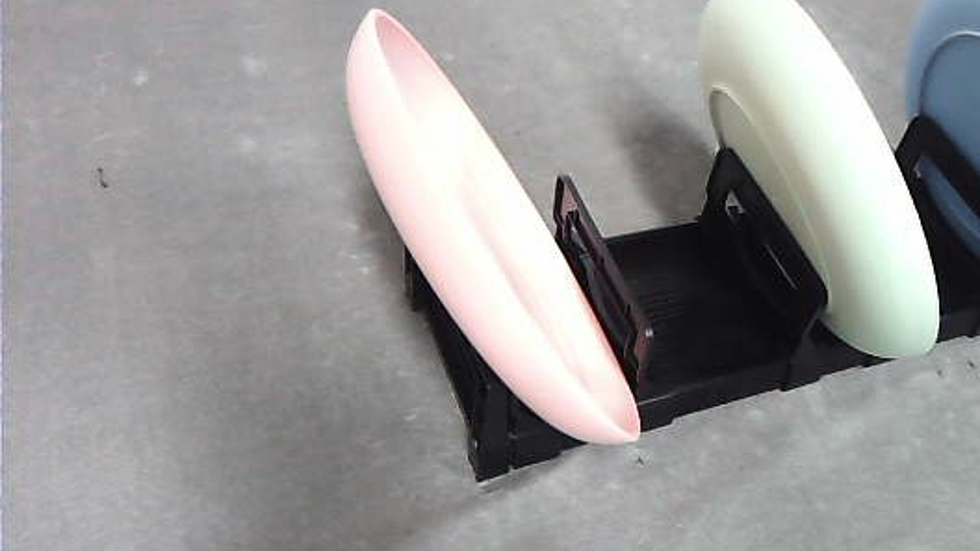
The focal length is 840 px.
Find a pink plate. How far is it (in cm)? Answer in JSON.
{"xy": [479, 243], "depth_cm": 27.0}
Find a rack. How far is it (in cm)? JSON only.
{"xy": [708, 305], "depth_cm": 46.9}
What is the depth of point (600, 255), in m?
0.389
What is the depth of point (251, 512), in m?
0.370
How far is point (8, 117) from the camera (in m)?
0.469
